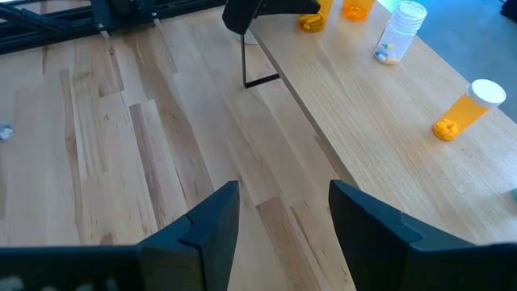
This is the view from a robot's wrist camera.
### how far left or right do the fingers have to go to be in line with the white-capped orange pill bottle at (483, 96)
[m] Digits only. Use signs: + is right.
+0.169

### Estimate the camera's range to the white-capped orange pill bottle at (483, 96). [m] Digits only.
0.210

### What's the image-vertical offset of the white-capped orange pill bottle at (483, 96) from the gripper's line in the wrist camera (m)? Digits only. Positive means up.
+0.020

